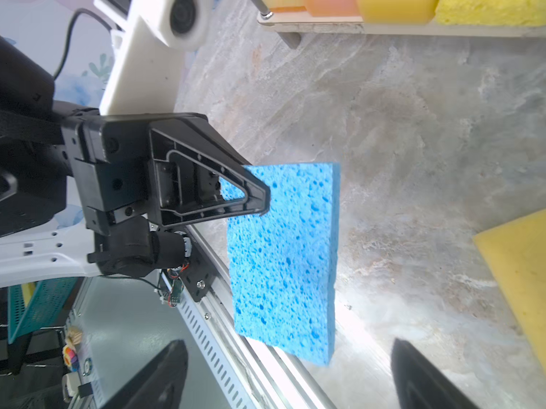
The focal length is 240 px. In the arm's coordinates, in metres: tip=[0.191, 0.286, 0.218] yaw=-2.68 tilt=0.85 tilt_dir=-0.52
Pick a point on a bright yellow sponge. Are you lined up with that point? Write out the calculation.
Bright yellow sponge: pixel (512, 14)
Where the gripper would land if lowered vertically: (388, 298)
Offset right in the picture ≈ 0.118 m
Offset up in the picture ≈ 0.198 m
Picture right, in the arm's axes = (cos(yaw), sin(yaw)) = (cos(-2.68), sin(-2.68)) = (-0.895, -0.445)
Picture up, in the arm's axes = (-sin(yaw), cos(yaw)) = (0.445, -0.895)
Move = offset right * picture right + offset up * picture up = 0.118 * (-0.895, -0.445) + 0.198 * (0.445, -0.895) = (-0.017, -0.230) m
Goal = tip + move = (0.191, 0.286) + (-0.017, -0.230) = (0.174, 0.056) m
Length of the move = sqrt((-0.017)^2 + (-0.230)^2) = 0.231 m
Lined up (within 0.02 m)? 0.231 >= 0.02, so no
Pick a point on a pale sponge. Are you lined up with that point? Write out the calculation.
Pale sponge: pixel (536, 252)
Where the gripper would land if lowered vertically: (388, 298)
Offset right in the picture ≈ 0.120 m
Offset up in the picture ≈ 0.041 m
Picture right, in the arm's axes = (cos(yaw), sin(yaw)) = (cos(-2.68), sin(-2.68)) = (-0.895, -0.445)
Picture up, in the arm's axes = (-sin(yaw), cos(yaw)) = (0.445, -0.895)
Move = offset right * picture right + offset up * picture up = 0.120 * (-0.895, -0.445) + 0.041 * (0.445, -0.895) = (-0.089, -0.090) m
Goal = tip + move = (0.191, 0.286) + (-0.089, -0.090) = (0.102, 0.196) m
Length of the move = sqrt((-0.089)^2 + (-0.090)^2) = 0.127 m
Lined up (within 0.02 m)? 0.127 >= 0.02, so no
